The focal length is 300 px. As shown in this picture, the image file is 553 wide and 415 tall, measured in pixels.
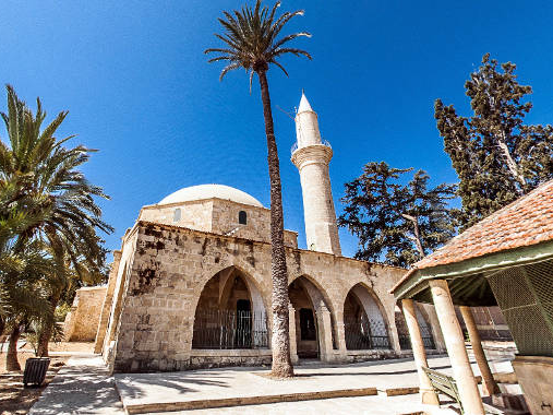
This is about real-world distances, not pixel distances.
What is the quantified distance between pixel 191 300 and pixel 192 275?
0.73 metres

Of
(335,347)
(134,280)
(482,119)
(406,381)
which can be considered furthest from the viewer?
(482,119)

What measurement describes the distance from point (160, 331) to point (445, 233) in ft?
68.8

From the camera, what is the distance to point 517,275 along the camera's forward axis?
4.13 meters

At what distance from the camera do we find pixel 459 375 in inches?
134

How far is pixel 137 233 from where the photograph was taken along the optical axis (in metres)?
8.36

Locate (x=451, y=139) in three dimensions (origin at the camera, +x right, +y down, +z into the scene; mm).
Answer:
(11554, -4523, 20115)

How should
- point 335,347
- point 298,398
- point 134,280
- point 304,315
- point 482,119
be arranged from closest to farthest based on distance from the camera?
1. point 298,398
2. point 134,280
3. point 335,347
4. point 304,315
5. point 482,119

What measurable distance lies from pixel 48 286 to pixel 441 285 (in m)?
8.91

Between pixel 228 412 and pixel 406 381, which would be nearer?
pixel 228 412

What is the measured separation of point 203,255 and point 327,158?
1002 cm

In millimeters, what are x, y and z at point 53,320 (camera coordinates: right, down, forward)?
(-4890, 2478, 6382)

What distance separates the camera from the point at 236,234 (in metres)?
14.5

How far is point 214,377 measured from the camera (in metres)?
6.76

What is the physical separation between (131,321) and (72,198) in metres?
3.84

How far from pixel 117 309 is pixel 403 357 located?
11346mm

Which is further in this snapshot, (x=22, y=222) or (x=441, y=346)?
(x=441, y=346)

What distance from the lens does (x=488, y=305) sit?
612 cm

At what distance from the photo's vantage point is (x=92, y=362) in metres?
10.0

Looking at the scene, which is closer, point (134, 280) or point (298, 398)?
point (298, 398)

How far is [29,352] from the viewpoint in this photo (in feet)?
44.0

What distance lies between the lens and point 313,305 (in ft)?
38.4

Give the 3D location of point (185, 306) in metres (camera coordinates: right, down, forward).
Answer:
(-2.63, 2.85, 8.50)
